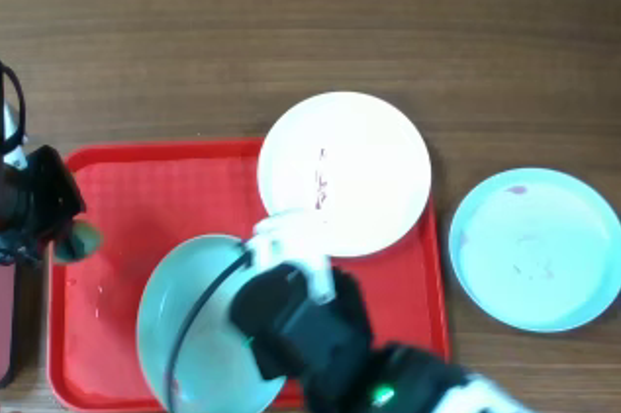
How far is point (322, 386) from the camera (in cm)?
58.5
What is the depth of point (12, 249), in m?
0.76
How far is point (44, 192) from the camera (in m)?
0.75
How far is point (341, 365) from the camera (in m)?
0.59
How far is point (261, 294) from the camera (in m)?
0.60
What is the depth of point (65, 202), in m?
0.75
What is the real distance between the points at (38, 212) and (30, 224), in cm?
1.2
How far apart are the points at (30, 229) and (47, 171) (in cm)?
5.4
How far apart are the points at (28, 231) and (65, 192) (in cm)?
4.5
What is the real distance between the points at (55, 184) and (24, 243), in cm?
5.7
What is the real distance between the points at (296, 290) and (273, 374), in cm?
16.4
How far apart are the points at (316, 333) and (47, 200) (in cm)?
30.2
